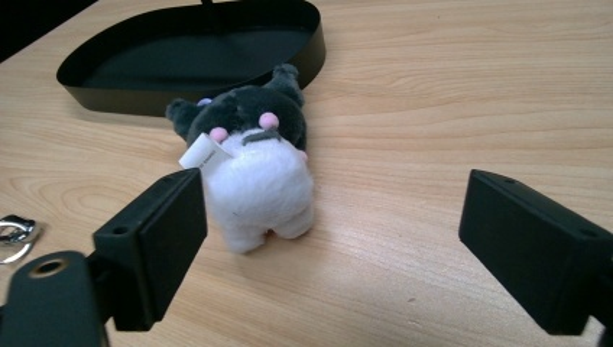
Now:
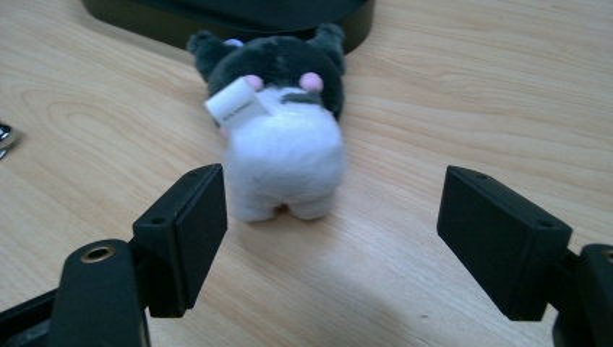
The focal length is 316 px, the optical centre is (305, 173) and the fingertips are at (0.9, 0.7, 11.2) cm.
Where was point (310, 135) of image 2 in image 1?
[270, 165]
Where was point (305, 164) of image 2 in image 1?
[272, 190]
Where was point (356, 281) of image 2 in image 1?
[346, 282]
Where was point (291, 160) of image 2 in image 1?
[259, 191]
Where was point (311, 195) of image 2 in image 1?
[287, 216]
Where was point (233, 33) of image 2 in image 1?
[204, 94]
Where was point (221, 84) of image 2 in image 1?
[192, 142]
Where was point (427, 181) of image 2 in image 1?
[396, 179]
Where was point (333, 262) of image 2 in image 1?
[323, 270]
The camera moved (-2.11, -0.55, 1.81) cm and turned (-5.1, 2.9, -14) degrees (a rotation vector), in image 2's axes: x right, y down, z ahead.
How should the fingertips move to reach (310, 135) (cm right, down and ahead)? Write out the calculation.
Match in image 1: (270, 165)
Lens distortion: small
Corrected for the turn = (270, 165) rotated by (5.1, -2.9, 14) degrees = (260, 127)
Parallax in x = 260 - 310 = -50 px
Pixels from centre = 260 - 305 = -45 px
Depth = (focal length * move right - pixels from centre * move ahead) / parallax = (316 * (-2.11) - (-45) * 1.81) / (-50) = (-666.76 - (-81.45)) / (-50) = -585.31 / (-50) = 11.7 cm
Right of the camera = (x - centre x) * depth / focal length = (310 - 305) * 11.7 / 316 = 0.2 cm
Down from the camera = (y - centre y) * depth / focal length = (135 - 173) * 11.7 / 316 = -1.4 cm
From the fingertips = (right, down, depth) - fingertips = (0.2, -1.4, 11.7) - (0.9, 0.7, 11.2) = (-0.7, -2.1, 0.5) cm
Between the fingers? no
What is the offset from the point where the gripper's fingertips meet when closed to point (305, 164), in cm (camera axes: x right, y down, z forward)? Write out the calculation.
Match in image 1: (272, 190)
Lens distortion: small
Corrected for the turn = (272, 190) rotated by (5.1, -2.9, 14) degrees = (256, 152)
Parallax in x = 256 - 305 = -49 px
Pixels from centre = 256 - 305 = -49 px
Depth = (focal length * move right - pixels from centre * move ahead) / parallax = (316 * (-2.11) - (-49) * 1.81) / (-49) = (-666.76 - (-88.69)) / (-49) = -578.07 / (-49) = 11.8 cm
Right of the camera = (x - centre x) * depth / focal length = (305 - 305) * 11.8 / 316 = 0.0 cm
Down from the camera = (y - centre y) * depth / focal length = (164 - 173) * 11.8 / 316 = -0.3 cm
From the fingertips = (right, down, depth) - fingertips = (0.0, -0.3, 11.8) - (0.9, 0.7, 11.2) = (-0.9, -1.0, 0.6) cm
Between the fingers? maybe
